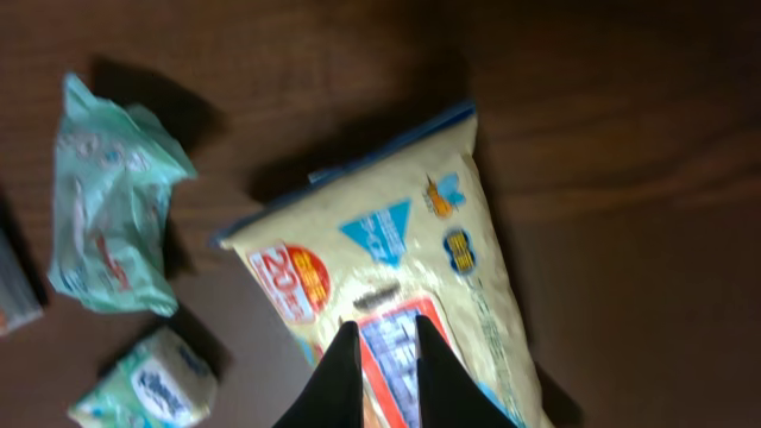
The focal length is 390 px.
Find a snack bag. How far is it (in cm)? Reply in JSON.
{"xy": [123, 162], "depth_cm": 17.4}
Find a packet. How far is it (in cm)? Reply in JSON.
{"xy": [371, 250], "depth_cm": 17.0}
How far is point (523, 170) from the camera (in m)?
0.205
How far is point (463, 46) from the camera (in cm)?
19.4
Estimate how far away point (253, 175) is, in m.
0.212
